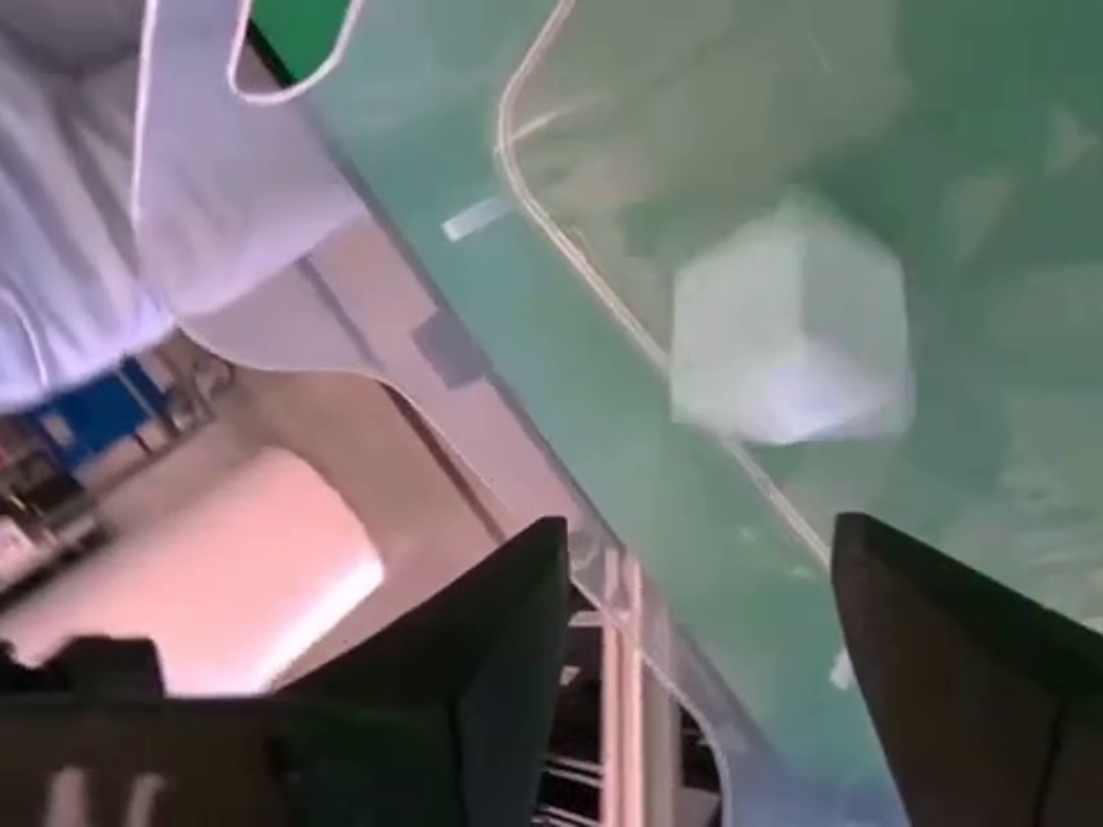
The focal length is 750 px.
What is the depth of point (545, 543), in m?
0.09
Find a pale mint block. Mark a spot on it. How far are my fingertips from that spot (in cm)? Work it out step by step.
Where the fingertips would meet: pixel (699, 544), depth ≈ 10.9 cm
Pale mint block: pixel (810, 357), depth ≈ 12.9 cm
Forward = object depth − fingertip depth = 12.9 − 10.9 = 2.0 cm
Right of the fingertips ≈ 2.1 cm
Down from the fingertips ≈ -2.9 cm
Straight-line distance = √(forward² + right² + down²) = √(2.0² + 2.1² + (-2.9)²) = 4.1 cm
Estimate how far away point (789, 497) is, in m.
0.19
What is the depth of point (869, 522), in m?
0.10
